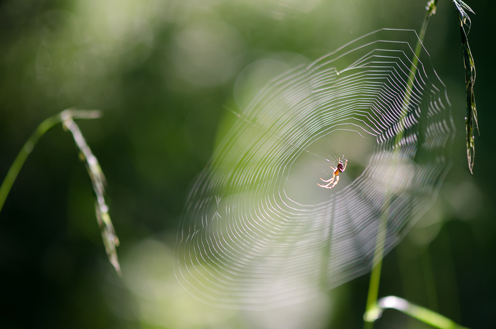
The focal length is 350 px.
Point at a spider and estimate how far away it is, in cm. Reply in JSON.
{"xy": [335, 174], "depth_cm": 14.5}
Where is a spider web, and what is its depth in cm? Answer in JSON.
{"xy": [285, 164], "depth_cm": 15.1}
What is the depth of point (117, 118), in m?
0.214
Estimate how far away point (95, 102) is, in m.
0.206
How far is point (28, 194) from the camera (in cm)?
18.9
